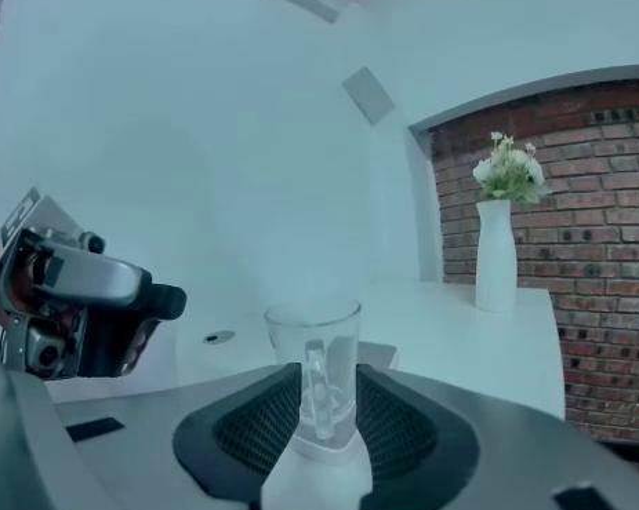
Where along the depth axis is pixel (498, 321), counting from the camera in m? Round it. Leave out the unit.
0.32
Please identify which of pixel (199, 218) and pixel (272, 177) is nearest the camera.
pixel (199, 218)
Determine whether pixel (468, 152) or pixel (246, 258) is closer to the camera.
pixel (246, 258)
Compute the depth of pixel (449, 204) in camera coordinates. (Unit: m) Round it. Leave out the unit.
0.80
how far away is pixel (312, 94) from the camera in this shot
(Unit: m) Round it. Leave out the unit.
0.66
